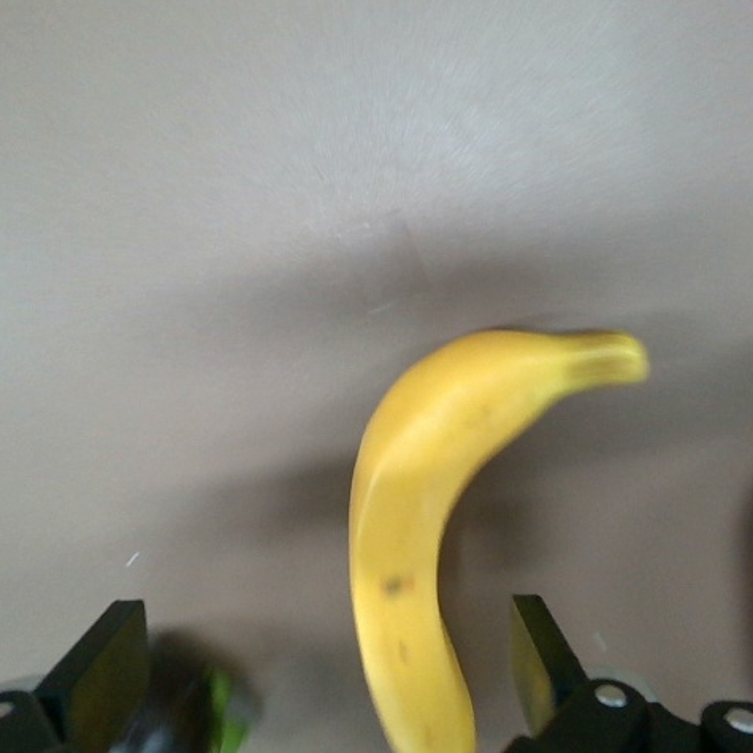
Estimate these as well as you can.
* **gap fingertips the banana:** 3 inches
